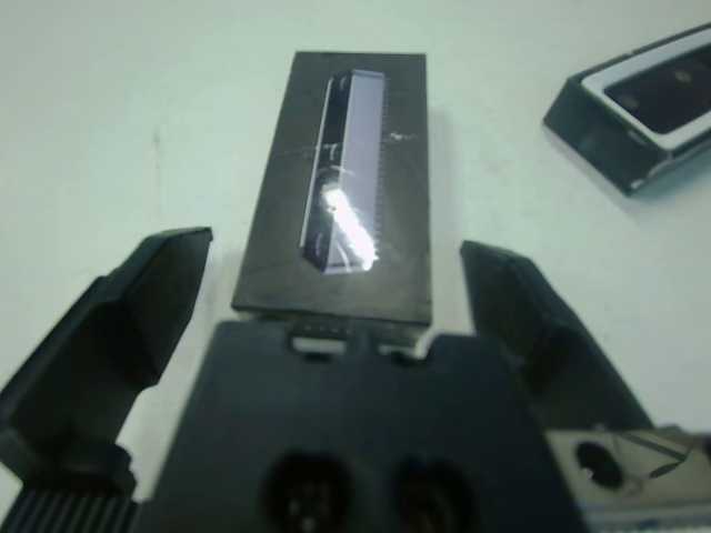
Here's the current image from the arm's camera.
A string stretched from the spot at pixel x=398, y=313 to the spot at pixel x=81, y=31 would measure 0.255 meters.
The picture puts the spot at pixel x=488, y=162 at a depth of 0.136 meters.
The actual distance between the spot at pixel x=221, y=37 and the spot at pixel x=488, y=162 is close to 0.160 meters.
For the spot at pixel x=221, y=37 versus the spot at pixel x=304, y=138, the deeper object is the spot at pixel x=221, y=37.
